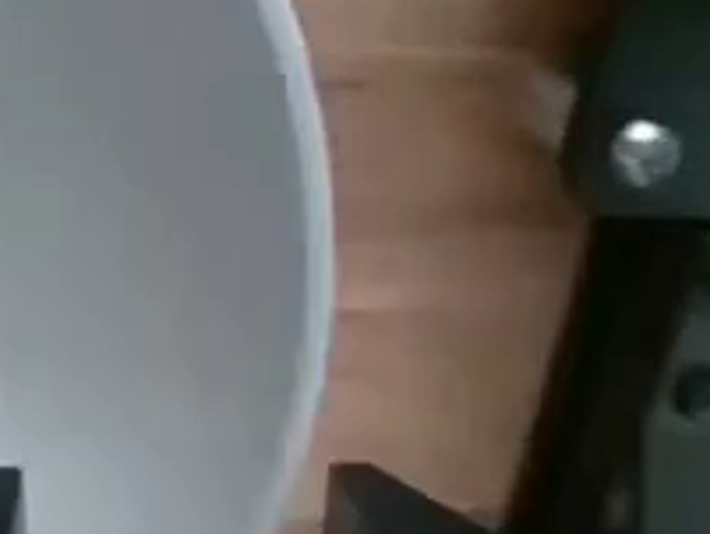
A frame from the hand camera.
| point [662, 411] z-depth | 8.2 inches |
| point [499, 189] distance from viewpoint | 8.1 inches |
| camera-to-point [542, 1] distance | 7.6 inches |
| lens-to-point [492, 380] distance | 8.8 inches |
